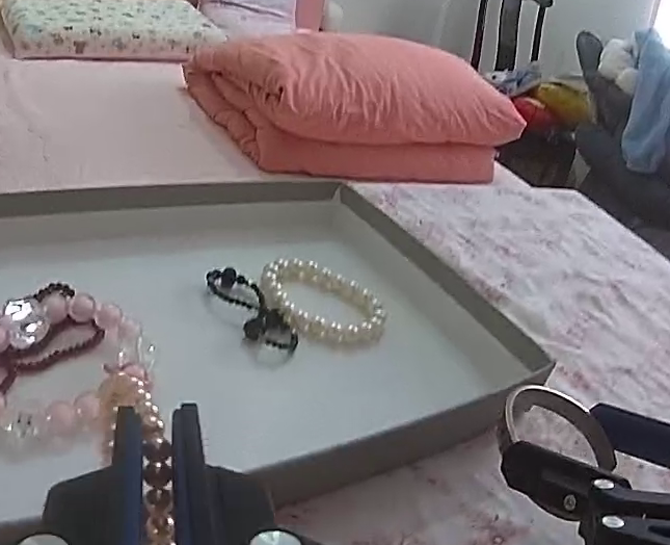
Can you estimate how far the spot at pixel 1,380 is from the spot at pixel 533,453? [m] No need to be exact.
Best guess: 0.2 meters.
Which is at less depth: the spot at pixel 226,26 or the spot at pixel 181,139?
That would be the spot at pixel 181,139.
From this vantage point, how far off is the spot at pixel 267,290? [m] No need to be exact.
0.4 meters, roughly.
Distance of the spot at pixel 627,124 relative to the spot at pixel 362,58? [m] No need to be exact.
About 1.1 meters, straight-line.
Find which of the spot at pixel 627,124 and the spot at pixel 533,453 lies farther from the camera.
The spot at pixel 627,124 is the more distant one.
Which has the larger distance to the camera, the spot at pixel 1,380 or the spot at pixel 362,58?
The spot at pixel 362,58 sits farther back.
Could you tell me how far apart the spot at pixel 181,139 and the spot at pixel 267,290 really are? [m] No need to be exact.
Just about 1.1 meters.
